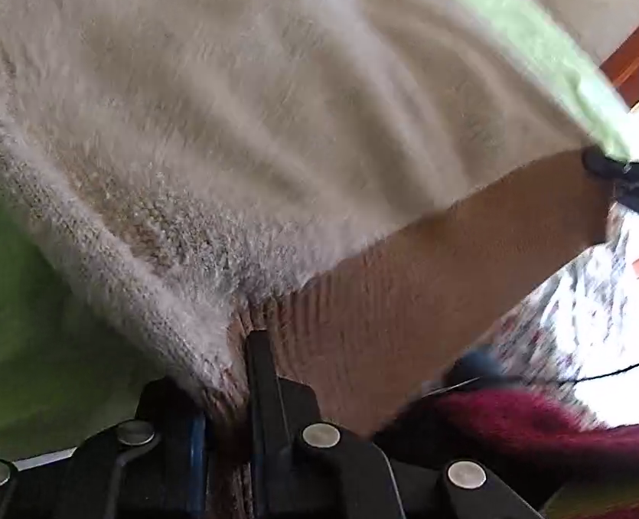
From the camera, how far is the spot at pixel <347, 354>? Measure in cm. Format: JSON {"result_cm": 15.2}
For the spot at pixel <322, 201> and the spot at pixel <415, 428>, whose distance to the camera is larger? Format: JSON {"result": "spot at pixel <415, 428>"}
Which has the larger depth value, the spot at pixel <610, 102> or the spot at pixel <96, 252>? Format: JSON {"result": "spot at pixel <610, 102>"}
Along the viewing direction, how far away is the spot at pixel <101, 107>? Measure in cm. Format: JSON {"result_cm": 12.9}
